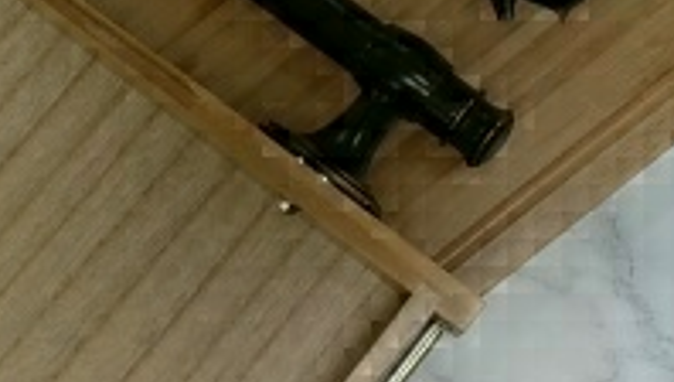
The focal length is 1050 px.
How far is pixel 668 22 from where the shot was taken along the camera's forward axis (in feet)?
1.424

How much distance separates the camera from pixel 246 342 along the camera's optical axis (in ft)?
1.384

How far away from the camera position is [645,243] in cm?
43.9

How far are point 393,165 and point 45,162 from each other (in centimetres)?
14.6

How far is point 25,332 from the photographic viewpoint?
0.430 metres

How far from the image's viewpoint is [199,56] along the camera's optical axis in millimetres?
448

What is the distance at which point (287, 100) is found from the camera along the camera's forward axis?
442 millimetres

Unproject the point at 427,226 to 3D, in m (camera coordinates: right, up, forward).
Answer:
(0.037, -0.015, 0.431)

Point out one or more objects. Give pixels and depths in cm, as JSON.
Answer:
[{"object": "cutting board", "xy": [638, 59], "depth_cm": 43.4}]

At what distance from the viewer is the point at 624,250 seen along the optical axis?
43.9 cm

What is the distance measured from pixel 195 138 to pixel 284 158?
101mm

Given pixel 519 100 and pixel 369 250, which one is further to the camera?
pixel 519 100

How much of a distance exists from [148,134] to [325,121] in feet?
0.243

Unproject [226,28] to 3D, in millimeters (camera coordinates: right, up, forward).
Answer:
(-47, 69, 448)

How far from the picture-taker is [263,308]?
42.3cm

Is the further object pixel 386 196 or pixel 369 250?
pixel 386 196

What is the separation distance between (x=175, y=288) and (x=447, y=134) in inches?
5.23
